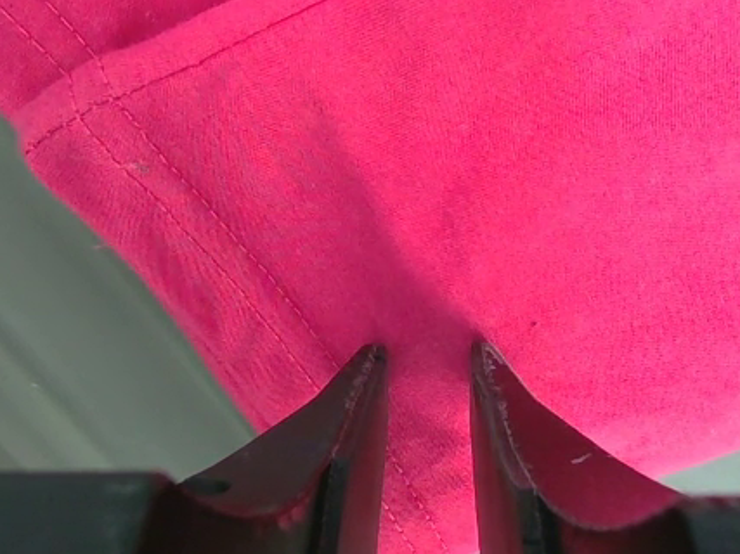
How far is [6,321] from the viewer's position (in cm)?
15.6

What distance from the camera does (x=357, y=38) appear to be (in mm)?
124

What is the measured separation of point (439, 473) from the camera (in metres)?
0.16

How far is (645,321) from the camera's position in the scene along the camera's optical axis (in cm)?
14.0

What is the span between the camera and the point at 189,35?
0.410 feet

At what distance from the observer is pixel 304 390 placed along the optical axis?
151 millimetres

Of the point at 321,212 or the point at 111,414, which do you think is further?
the point at 111,414

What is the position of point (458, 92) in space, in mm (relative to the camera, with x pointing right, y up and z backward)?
(16, 34, -124)

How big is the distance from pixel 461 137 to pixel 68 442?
120mm

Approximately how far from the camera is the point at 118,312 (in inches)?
6.00

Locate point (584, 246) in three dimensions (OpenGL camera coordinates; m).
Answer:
(0.044, 0.006, -0.135)

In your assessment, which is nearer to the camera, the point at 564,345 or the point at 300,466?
the point at 300,466

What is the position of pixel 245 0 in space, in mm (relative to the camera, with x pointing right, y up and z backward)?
(-22, 49, -122)

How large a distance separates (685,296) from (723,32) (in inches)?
2.08

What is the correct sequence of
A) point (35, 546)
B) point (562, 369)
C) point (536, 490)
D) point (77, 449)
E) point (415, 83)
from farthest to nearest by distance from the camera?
1. point (77, 449)
2. point (562, 369)
3. point (415, 83)
4. point (536, 490)
5. point (35, 546)

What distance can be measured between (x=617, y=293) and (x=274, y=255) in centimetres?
7.2

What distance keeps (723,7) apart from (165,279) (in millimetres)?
119

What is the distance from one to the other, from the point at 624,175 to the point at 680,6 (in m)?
0.03

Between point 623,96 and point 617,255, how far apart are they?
0.03 meters

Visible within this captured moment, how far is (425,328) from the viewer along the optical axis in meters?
0.14

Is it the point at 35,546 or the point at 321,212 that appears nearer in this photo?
the point at 35,546

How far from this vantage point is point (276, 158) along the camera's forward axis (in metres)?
0.13

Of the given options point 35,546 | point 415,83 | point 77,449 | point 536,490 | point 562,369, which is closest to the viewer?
point 35,546
